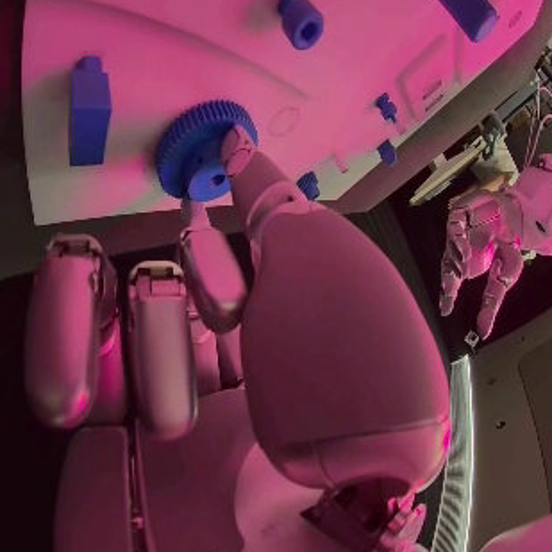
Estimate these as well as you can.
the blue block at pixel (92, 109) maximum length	3 centimetres
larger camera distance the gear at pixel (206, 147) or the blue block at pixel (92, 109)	the gear
